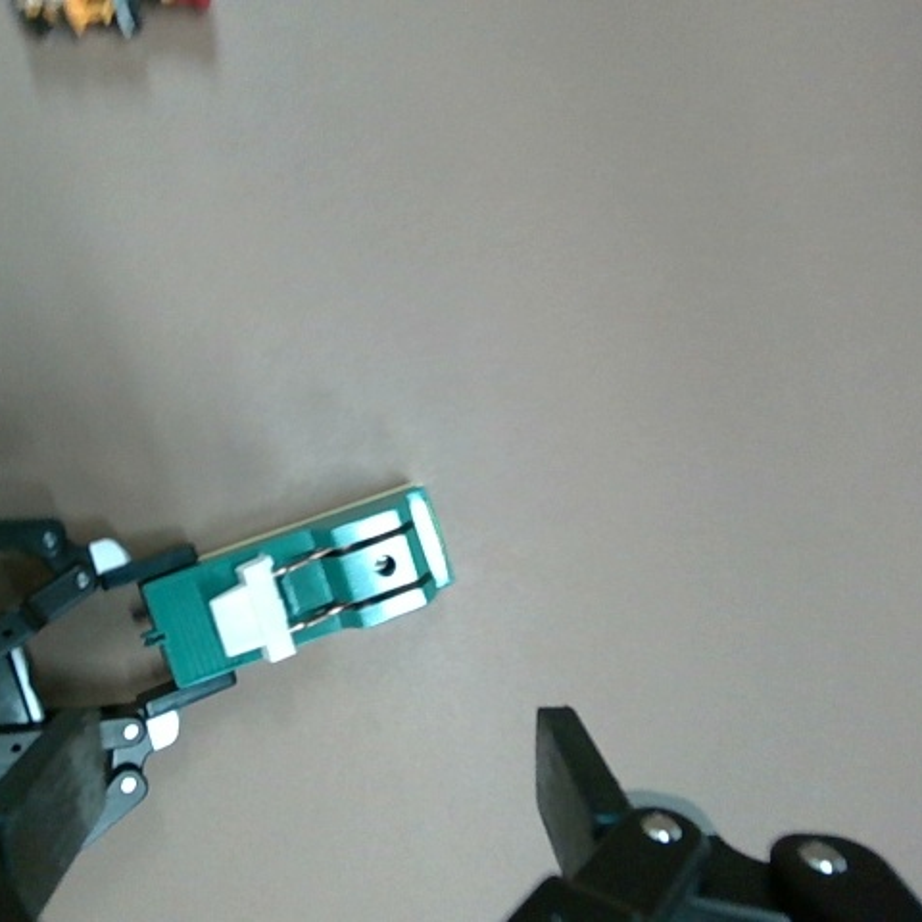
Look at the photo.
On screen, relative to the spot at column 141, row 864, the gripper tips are higher.
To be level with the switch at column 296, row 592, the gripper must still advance 13.1 cm.
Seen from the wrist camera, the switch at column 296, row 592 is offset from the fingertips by 1.6 cm to the left.
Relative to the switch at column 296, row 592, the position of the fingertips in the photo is lower.
